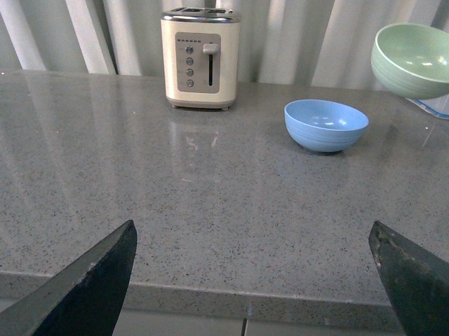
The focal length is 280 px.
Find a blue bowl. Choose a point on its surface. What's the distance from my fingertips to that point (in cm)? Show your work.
Where the fingertips would meet: pixel (248, 230), depth ~ 10.2 cm
Blue bowl: pixel (318, 133), depth ~ 41.0 cm
Forward = object depth - fingertip depth = 41.0 - 10.2 = 30.8 cm
Right of the fingertips ~ 13.0 cm
Down from the fingertips ~ -7.8 cm
Total distance = sqrt(forward**2 + right**2 + down**2) = sqrt(30.8**2 + 13.0**2 + (-7.8)**2) = 34.3 cm
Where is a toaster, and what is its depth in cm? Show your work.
Pixel: (200, 36)
Edge pixels: (163, 55), (237, 59)
Apparent size = sqrt((237 - 163)**2 + (59 - 55)**2) = 74 px
True size ~ 14.0 cm
Distance = focal length * true size / apparent size = 280 * 14.0 / 74 = 53.0 cm
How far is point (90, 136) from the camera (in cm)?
48.6
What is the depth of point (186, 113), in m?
0.593
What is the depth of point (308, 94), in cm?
73.6
